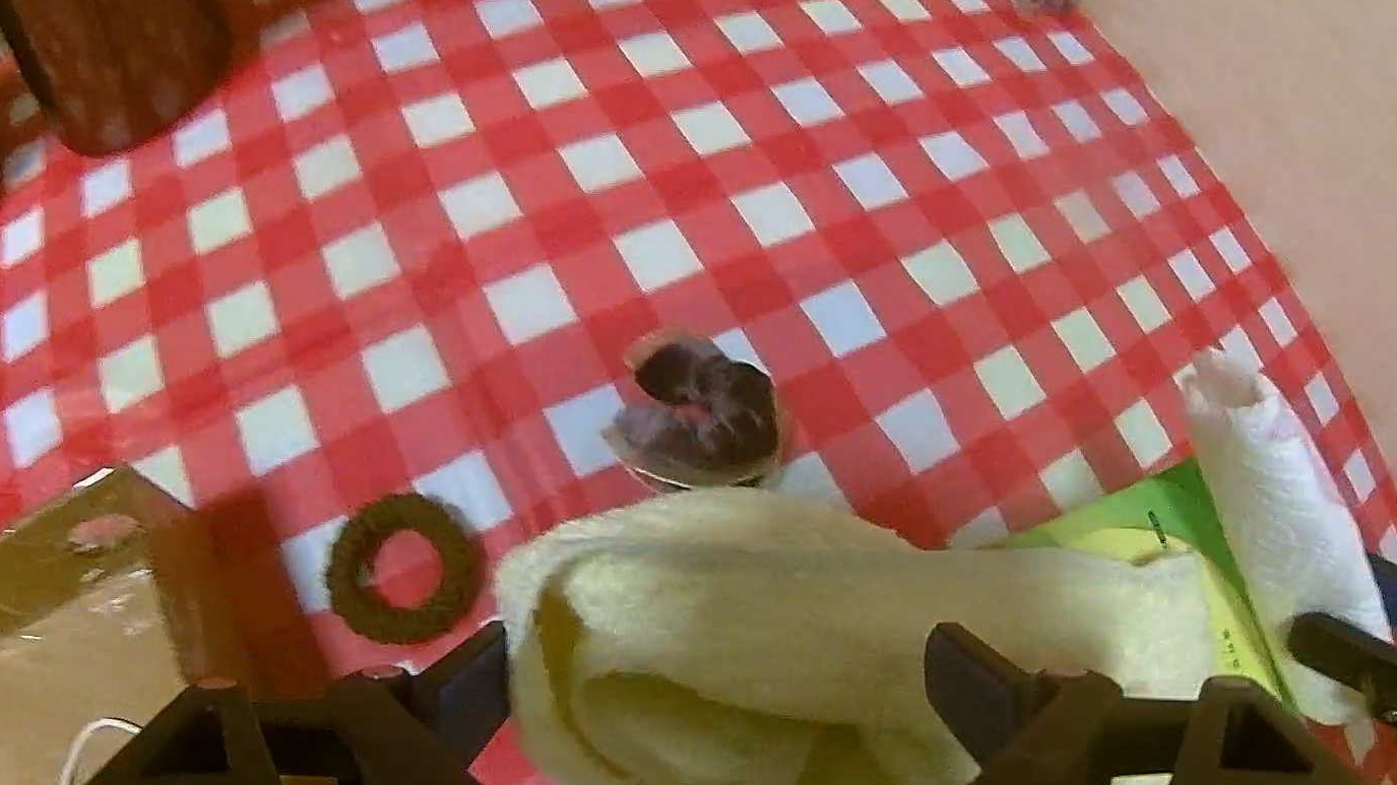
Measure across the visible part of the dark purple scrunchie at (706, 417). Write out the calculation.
Actual size ≈ 4.8 cm
Opposite edges: (641, 399), (783, 440)
Apparent size = √((783 - 641)² + (440 - 399)²) = 148 px
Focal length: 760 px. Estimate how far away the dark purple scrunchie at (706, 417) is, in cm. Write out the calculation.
Distance from the camera = focal length · actual size / apparent size = 760 · 4.8 / 148 = 24.6 cm
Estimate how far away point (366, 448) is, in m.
0.25
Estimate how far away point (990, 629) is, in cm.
16.6
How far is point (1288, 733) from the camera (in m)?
0.07
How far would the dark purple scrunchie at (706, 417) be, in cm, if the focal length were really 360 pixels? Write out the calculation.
Distance from the camera = focal length · actual size / apparent size = 360 · 4.8 / 148 = 11.7 cm
